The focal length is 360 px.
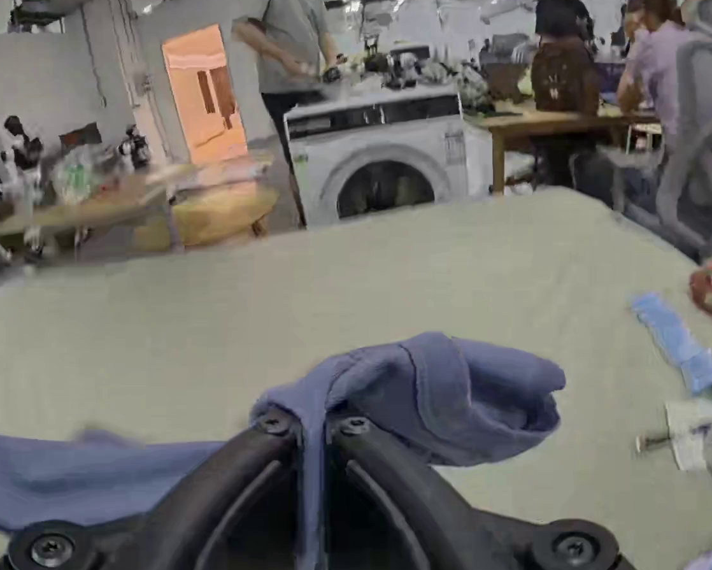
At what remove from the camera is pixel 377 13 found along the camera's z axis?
19.672ft

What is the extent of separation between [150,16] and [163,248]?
226.47 inches

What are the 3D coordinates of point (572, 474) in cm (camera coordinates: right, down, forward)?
(21.6, 18.9, 28.9)

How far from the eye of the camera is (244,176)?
4137mm

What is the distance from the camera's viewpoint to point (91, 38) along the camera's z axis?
12.282 ft

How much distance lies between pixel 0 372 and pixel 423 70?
1.664 m

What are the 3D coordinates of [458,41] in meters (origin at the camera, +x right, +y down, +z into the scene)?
(2.321, -4.997, 6.307)

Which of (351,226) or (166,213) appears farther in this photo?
(166,213)

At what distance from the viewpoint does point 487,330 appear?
19.53 inches

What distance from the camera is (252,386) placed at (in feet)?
1.515

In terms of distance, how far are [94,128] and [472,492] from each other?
6.063 m

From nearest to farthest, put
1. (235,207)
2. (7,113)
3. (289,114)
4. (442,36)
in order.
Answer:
(289,114), (235,207), (7,113), (442,36)

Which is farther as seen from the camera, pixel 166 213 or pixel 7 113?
pixel 7 113

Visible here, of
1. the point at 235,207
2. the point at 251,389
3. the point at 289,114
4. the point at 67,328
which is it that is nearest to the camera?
the point at 251,389

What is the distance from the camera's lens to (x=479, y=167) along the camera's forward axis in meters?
1.224

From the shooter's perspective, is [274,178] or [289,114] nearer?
[289,114]

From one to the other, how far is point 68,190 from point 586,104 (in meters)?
1.781

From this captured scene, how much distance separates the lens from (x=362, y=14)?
5.968 m

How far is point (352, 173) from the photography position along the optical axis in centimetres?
117.5

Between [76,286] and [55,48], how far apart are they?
5683 mm

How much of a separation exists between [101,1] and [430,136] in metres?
6.208

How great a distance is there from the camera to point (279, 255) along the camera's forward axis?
0.826 meters

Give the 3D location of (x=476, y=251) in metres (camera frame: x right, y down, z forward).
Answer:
(0.239, -0.063, 0.697)
